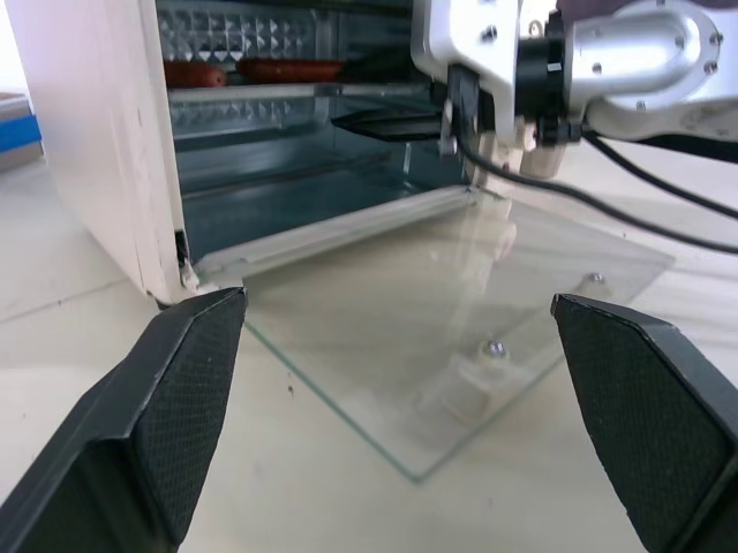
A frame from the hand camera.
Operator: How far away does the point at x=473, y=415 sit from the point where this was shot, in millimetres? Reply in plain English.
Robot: Along the camera's viewing axis, the point at x=473, y=415 is 205 mm out.
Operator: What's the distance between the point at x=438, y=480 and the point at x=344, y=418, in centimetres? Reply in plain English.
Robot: Measured point to point, the point at x=438, y=480 and the point at x=344, y=418 are 4.8 cm apart.
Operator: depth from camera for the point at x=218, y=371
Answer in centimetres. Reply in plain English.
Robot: From the lens, the point at x=218, y=371 is about 8.3 cm away.
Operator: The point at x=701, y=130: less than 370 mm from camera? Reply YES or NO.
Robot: YES
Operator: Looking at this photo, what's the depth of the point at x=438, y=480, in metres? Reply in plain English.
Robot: From where the picture was taken, the point at x=438, y=480 is about 0.174 m away.
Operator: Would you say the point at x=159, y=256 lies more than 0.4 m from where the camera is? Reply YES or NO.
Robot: NO
